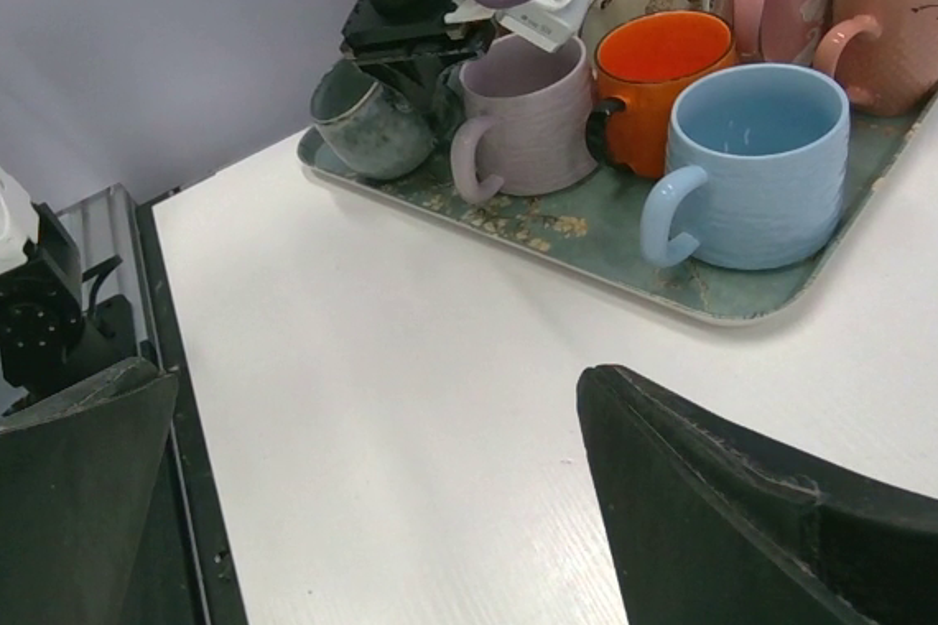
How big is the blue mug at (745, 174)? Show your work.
Real size ≈ 12.4 cm
Edges: (737, 268), (756, 64)
Apparent size = sqrt((756 - 737)^2 + (268 - 64)^2) = 205 px
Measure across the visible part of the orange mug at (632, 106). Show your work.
Real size ≈ 12.0 cm
Edges: (598, 158), (695, 12)
Apparent size = sqrt((695 - 598)^2 + (158 - 12)^2) = 175 px
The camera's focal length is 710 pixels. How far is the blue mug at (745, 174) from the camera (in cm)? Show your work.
Distance = focal length * real size / apparent size = 710 * 12.4 / 205 = 42.9 cm
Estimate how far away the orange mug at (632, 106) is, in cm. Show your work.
Distance = focal length * real size / apparent size = 710 * 12.0 / 175 = 48.7 cm
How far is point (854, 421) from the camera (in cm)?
35.4
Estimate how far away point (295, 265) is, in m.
0.57
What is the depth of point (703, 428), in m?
0.10
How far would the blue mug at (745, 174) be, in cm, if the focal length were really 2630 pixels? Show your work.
Distance = focal length * real size / apparent size = 2630 * 12.4 / 205 = 159.1 cm
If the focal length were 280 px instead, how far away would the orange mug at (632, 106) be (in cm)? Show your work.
Distance = focal length * real size / apparent size = 280 * 12.0 / 175 = 19.2 cm
